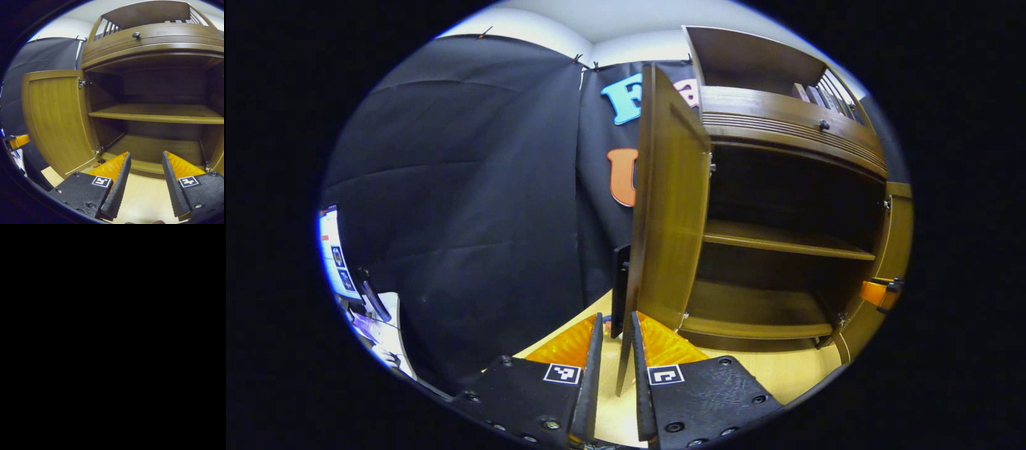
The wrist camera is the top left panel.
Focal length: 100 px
**Give me the direct distance from the shelf at pixel x=157, y=113 to the spot at x=147, y=114. Roughly is fine.**
0.04 m

**I'd like to know which is nearer the camera: the spot at x=130, y=48 or the spot at x=164, y=88.**
The spot at x=130, y=48

**what depth is the shelf at pixel x=157, y=113 at
Roughly is fine.**
0.31 m

**Taking depth into account, what's the distance between the spot at x=130, y=48 and the spot at x=161, y=170? Roughly is fine.**
0.56 m

**Depth reading at the spot at x=218, y=86? Roughly is fine.**
0.19 m

**Estimate the distance from the camera to the spot at x=161, y=170. Roughly is fine.**
0.33 m

